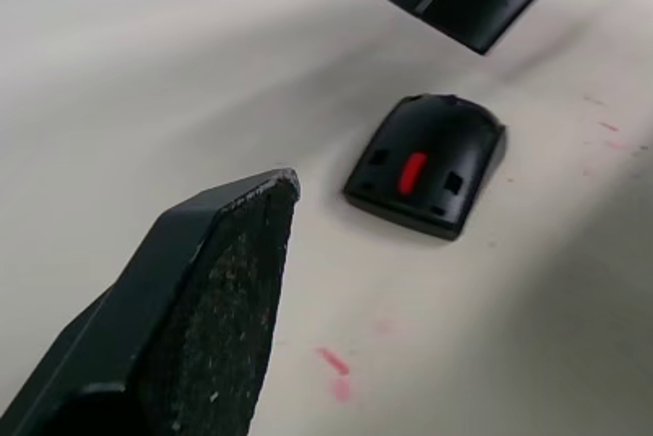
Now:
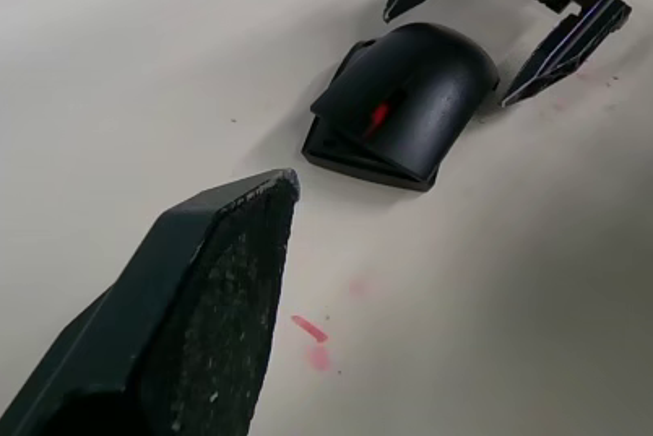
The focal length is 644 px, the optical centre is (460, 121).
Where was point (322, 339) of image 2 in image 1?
[344, 372]
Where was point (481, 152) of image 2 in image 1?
[510, 208]
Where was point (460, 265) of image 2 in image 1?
[482, 314]
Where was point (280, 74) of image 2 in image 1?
[325, 123]
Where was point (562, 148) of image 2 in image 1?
[589, 211]
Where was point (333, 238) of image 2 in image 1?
[363, 278]
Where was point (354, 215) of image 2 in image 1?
[385, 258]
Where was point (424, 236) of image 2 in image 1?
[450, 283]
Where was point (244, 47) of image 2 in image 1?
[293, 97]
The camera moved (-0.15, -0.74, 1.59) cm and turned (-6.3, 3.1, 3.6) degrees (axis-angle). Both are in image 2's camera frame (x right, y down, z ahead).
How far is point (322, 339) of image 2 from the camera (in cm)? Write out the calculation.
Same point in image 1: (344, 372)
Lens distortion: small
With the camera's turn undone = (344, 372) rotated by (6.3, -3.1, -3.6) degrees = (326, 303)
Parallax in y = 303 - 339 = -36 px
Pixels from centre = 303 - 121 = 182 px
Depth = (focal length * move down - pixels from centre * move ahead) / parallax = (644 * (-0.74) - 182 * 1.59) / (-36) = (-476.56 - 289.38) / (-36) = -765.94 / (-36) = 21.3 cm
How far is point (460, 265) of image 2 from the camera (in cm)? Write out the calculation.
Same point in image 1: (482, 314)
Lens distortion: small
With the camera's turn undone = (482, 314) rotated by (6.3, -3.1, -3.6) degrees = (457, 238)
Parallax in y = 238 - 265 = -27 px
Pixels from centre = 238 - 121 = 117 px
Depth = (focal length * move down - pixels from centre * move ahead) / parallax = (644 * (-0.74) - 117 * 1.59) / (-27) = (-476.56 - 186.03) / (-27) = -662.59 / (-27) = 24.5 cm
